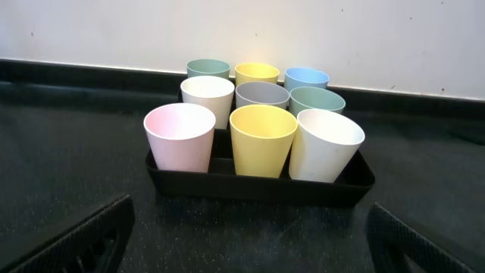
<question>Determine whether the pink cup at (179, 123) is narrower than 10cm. (Y/N)</question>
<answer>Y</answer>
<question>Work out how far the tray at (217, 184) is from the pink cup at (179, 123). Give it in centimeters.</question>
<answer>8.9cm</answer>
